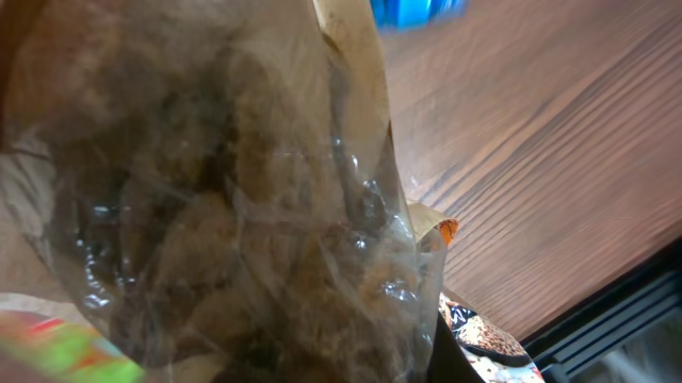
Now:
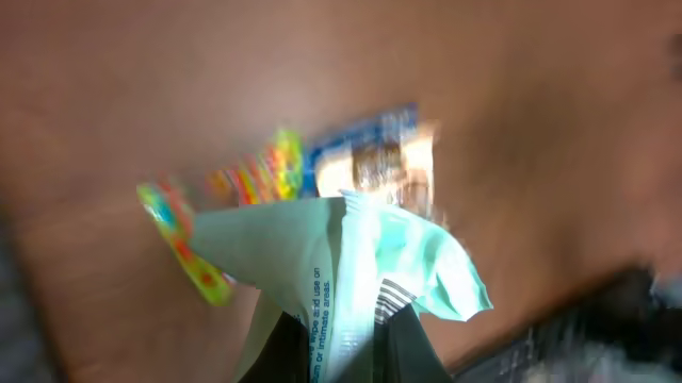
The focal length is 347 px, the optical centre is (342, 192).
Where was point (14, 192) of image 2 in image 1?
out of view
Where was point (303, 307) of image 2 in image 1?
moved
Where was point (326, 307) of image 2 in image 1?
moved
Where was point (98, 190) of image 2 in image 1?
out of view
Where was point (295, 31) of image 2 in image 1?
out of view
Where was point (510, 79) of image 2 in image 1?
out of view
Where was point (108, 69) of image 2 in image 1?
out of view
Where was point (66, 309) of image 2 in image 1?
out of view
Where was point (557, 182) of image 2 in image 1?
out of view
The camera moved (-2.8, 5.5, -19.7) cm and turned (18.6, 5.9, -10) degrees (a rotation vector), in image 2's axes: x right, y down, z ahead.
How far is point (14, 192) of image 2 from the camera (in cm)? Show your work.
Match in image 1: out of view, so can't triangulate
Depth ≈ 33.1 cm
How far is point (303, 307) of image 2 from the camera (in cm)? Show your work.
Match in image 1: it moved, so can't triangulate
Depth ≈ 7.7 cm
